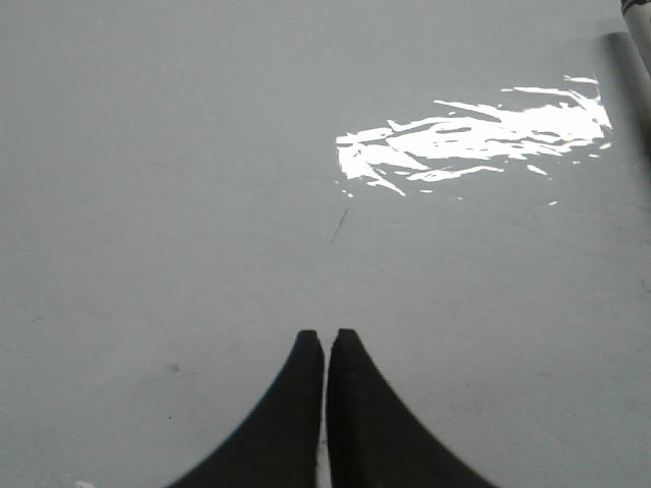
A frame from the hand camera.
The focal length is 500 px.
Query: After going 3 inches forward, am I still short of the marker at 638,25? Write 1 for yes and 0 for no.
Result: 1
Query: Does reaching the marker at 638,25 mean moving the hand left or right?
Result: Right
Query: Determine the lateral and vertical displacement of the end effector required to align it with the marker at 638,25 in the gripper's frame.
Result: 5.4 inches to the right, then 3.0 inches up
